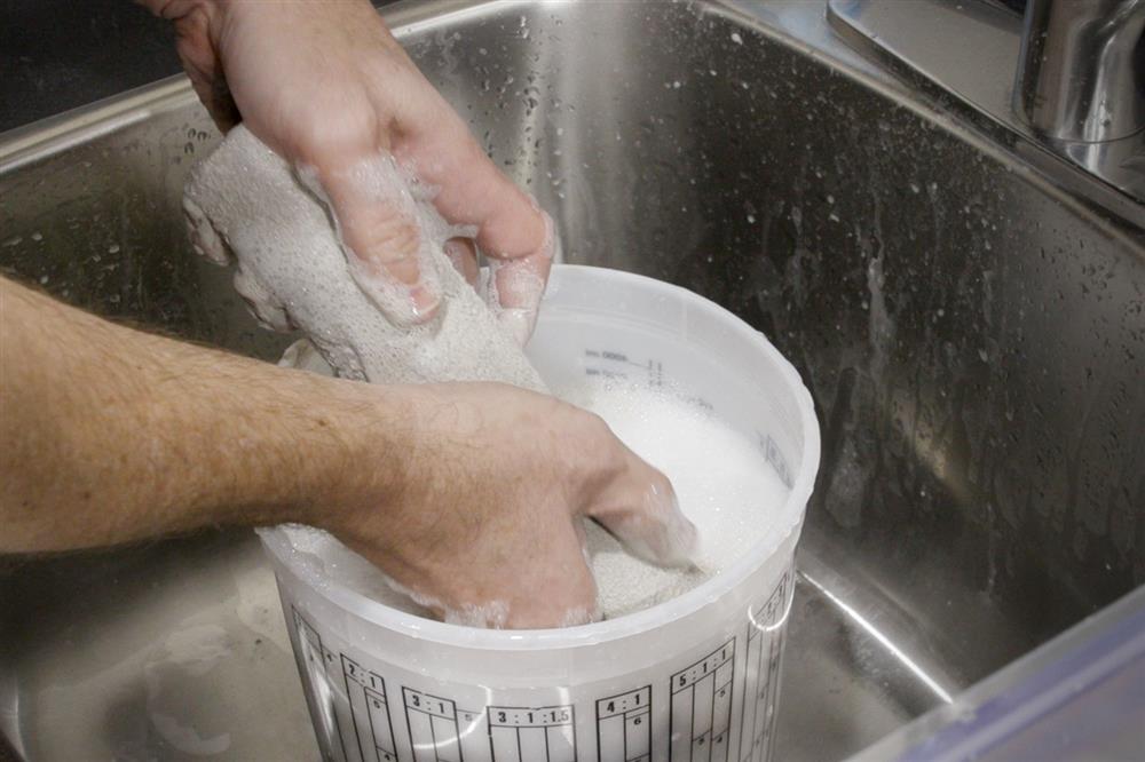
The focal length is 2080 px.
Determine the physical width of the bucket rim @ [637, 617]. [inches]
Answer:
7.0 inches
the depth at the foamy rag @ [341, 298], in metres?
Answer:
0.866 metres
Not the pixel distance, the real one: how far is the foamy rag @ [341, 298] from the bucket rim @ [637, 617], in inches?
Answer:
7.6 inches
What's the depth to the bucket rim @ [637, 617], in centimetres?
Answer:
77.7 centimetres
